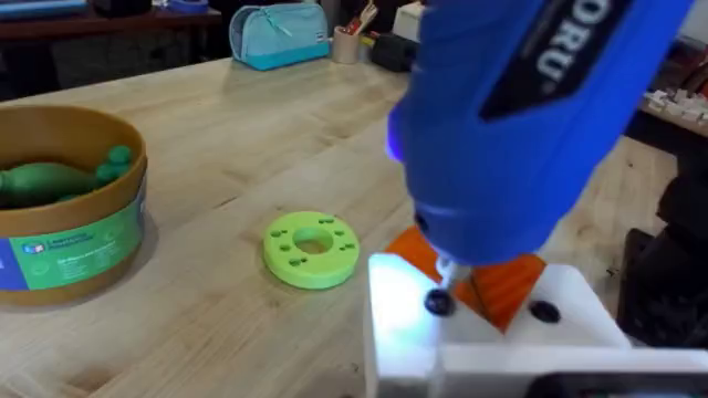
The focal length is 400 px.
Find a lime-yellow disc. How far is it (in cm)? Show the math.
Pixel: (311, 242)
Opposite edges: (263, 250), (358, 250)
Size in the image = 358 - 263 = 95 px
Physical size ≈ 8.4 cm
Distance from the camera = focal length * physical size / size in the image = 400 * 8.4 / 95 = 35.4 cm
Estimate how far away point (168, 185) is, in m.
0.415
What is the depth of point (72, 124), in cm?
32.2
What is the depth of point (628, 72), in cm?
6.4
